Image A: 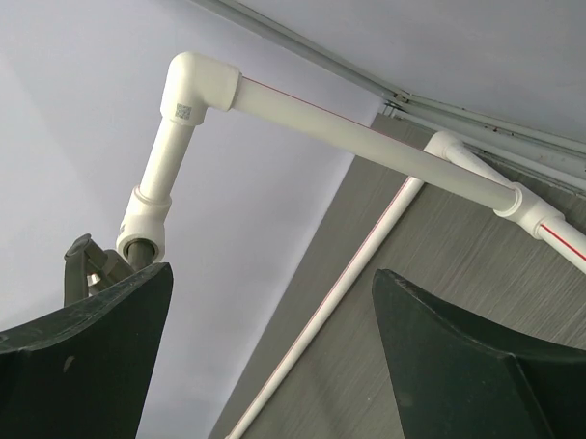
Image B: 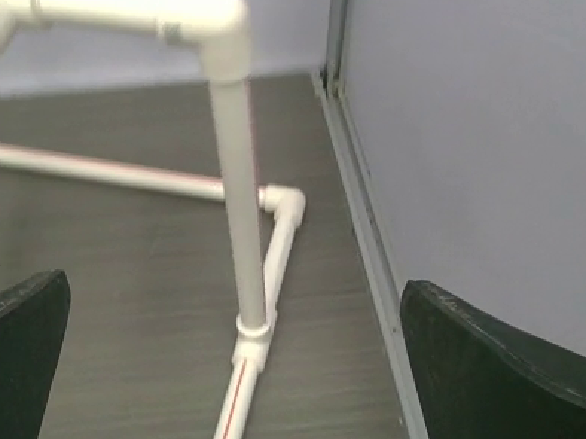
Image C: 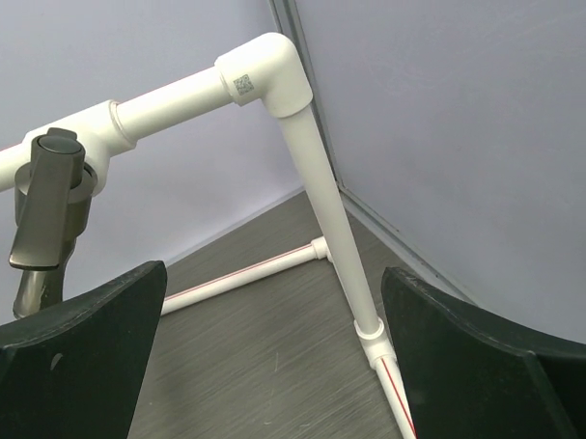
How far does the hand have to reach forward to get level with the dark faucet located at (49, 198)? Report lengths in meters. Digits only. 0.010
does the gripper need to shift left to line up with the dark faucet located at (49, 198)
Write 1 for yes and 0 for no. 1
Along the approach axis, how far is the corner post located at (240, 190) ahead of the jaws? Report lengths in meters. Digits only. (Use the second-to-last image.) 0.200
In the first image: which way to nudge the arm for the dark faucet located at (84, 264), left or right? left
